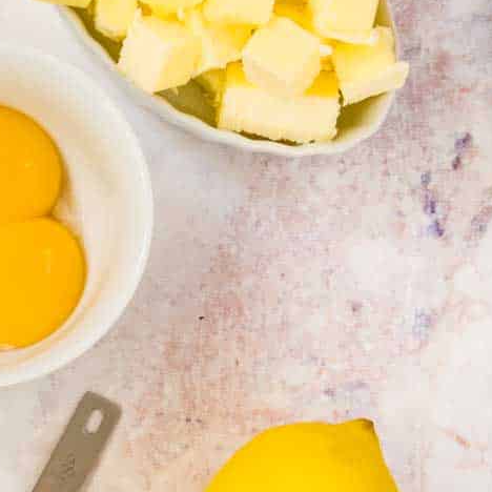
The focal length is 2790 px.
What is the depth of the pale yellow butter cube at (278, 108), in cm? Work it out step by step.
Endpoints: (218, 102), (340, 113)
Physical size ≈ 3.8 cm
Size in pixels = √((340 - 218)² + (113 - 102)²) = 122 px
Depth = focal length × physical size / size in pixels = 2790 × 3.8 / 122 = 86.9 cm
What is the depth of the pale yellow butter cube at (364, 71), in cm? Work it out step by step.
Endpoints: (338, 87), (406, 64)
Physical size ≈ 2.2 cm
Size in pixels = √((406 - 338)² + (87 - 64)²) = 72 px
Depth = focal length × physical size / size in pixels = 2790 × 2.2 / 72 = 85.3 cm
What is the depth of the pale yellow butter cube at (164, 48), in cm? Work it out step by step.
Endpoints: (154, 16), (154, 95)
Physical size ≈ 2.4 cm
Size in pixels = 95 - 16 = 79 px
Depth = focal length × physical size / size in pixels = 2790 × 2.4 / 79 = 84.8 cm
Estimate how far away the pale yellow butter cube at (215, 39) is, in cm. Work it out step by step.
Endpoints: (206, 6), (206, 72)
Physical size ≈ 2.0 cm
Size in pixels = 72 - 6 = 66 px
Depth = focal length × physical size / size in pixels = 2790 × 2.0 / 66 = 84.5 cm
